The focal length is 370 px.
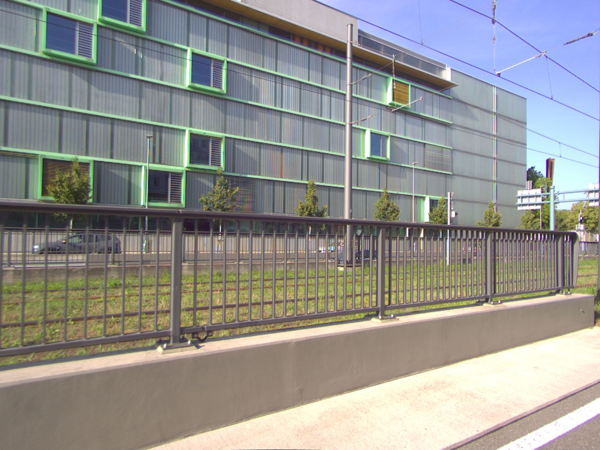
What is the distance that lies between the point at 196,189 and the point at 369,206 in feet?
73.1

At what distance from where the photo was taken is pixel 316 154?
42.3 m

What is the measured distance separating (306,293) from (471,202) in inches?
2286

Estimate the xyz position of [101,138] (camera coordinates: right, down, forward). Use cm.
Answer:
(-1647, -687, 2980)

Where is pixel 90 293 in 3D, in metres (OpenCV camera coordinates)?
(-4.37, 1.38, 7.47)

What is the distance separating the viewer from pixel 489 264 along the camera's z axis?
211 inches

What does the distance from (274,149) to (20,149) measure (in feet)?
73.4

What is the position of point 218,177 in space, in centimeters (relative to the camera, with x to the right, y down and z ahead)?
(-671, -368, 2979)

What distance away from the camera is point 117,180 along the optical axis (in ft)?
99.7

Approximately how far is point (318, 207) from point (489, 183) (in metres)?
40.1

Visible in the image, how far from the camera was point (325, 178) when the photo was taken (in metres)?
43.0

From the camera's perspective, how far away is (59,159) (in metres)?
27.6

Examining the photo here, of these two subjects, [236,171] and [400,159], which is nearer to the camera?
[236,171]

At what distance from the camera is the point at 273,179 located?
3912 cm

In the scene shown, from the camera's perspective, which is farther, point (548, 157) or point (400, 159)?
point (548, 157)

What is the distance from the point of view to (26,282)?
8.63 m

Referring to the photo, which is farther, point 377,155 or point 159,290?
point 377,155

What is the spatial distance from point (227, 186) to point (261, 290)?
95.1ft

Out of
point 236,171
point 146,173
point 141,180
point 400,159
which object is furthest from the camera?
point 400,159

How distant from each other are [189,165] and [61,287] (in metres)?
27.1

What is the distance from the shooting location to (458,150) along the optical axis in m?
57.5

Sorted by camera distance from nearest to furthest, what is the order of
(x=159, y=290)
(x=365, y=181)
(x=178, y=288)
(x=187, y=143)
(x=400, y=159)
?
(x=159, y=290) → (x=178, y=288) → (x=187, y=143) → (x=365, y=181) → (x=400, y=159)

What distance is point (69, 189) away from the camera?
23666mm
